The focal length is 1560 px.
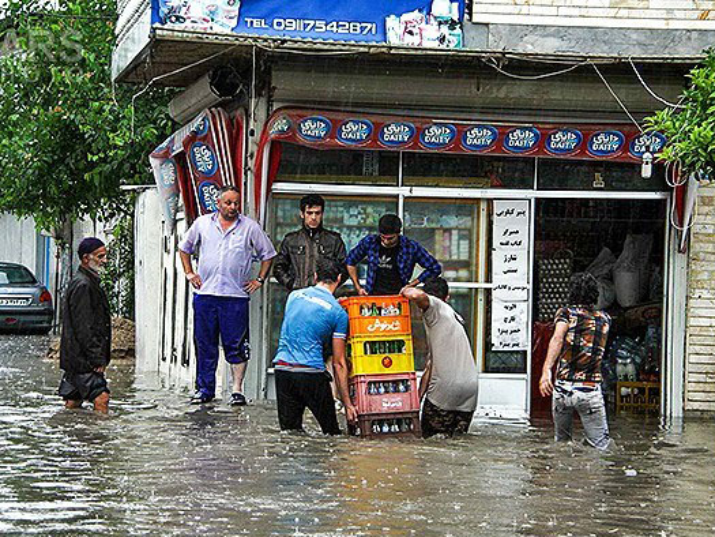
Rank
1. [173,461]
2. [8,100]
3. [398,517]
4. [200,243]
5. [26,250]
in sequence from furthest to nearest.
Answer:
[26,250], [8,100], [200,243], [173,461], [398,517]

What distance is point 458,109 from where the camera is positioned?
15.4 m

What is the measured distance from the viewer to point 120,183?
83.2 ft

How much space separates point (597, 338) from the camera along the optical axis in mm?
11902

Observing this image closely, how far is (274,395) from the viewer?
1530 cm

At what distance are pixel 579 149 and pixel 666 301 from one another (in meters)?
1.91

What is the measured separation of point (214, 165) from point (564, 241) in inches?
167

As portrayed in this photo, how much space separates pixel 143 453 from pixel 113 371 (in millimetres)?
9268

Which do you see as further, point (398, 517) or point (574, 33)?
point (574, 33)

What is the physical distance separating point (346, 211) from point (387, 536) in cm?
759

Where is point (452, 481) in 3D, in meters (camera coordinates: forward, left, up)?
(10.24, -0.63, -1.40)

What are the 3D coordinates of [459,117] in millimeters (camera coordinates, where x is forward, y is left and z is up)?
(15424, -1008, 1486)

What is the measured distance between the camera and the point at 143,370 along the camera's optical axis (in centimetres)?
2106

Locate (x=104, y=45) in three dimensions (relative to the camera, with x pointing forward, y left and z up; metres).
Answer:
(24.34, 3.95, 3.47)

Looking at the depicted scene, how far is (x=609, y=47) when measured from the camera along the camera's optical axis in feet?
49.2

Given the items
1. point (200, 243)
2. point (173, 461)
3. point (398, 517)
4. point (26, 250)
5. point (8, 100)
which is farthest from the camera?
point (26, 250)

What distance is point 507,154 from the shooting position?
50.3 ft

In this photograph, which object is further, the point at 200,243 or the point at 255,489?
the point at 200,243

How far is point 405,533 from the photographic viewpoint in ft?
27.2

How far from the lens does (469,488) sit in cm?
1000

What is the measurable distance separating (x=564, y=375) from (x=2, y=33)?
17.2 m

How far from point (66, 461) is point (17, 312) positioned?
67.0ft

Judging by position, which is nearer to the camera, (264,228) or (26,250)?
(264,228)
